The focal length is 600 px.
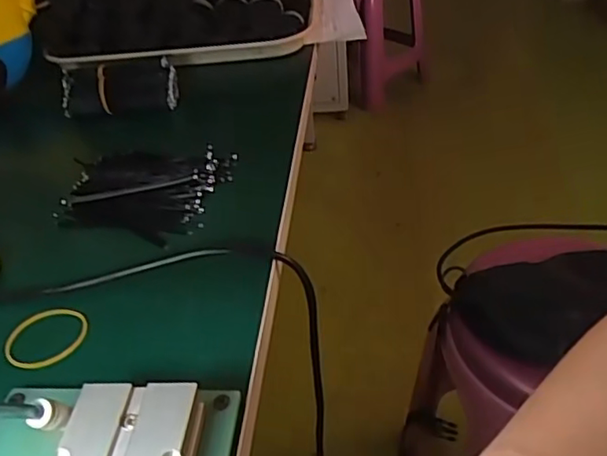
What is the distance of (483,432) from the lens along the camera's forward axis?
2.304 feet

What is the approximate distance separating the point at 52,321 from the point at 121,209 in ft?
0.336

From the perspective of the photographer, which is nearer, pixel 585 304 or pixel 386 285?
pixel 585 304

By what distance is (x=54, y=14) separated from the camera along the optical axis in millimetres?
650

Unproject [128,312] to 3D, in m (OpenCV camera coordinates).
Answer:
(-0.103, 0.050, 0.357)

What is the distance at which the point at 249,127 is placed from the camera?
0.715 metres

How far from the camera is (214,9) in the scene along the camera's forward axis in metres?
0.619

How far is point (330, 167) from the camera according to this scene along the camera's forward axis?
73.61 inches

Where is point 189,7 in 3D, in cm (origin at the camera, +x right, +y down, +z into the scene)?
(-11.6, -22.3, 61.2)

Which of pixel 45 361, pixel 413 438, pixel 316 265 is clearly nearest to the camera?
pixel 45 361

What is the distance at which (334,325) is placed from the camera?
1437 millimetres

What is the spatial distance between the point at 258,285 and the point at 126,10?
1.255ft

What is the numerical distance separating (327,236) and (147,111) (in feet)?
2.847

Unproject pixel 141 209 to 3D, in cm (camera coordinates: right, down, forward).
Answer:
(-11.5, -1.3, 43.1)

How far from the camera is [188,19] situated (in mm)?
609

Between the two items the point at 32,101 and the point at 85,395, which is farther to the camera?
the point at 32,101

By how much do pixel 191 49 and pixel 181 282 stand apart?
33.6cm

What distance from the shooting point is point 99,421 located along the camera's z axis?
26.3cm

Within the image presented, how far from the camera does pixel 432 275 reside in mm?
1514

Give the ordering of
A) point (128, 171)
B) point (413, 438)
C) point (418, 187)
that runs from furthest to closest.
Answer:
1. point (418, 187)
2. point (413, 438)
3. point (128, 171)

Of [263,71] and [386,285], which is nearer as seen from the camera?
[263,71]

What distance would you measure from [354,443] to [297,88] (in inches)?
25.69

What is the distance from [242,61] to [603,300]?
46.0cm
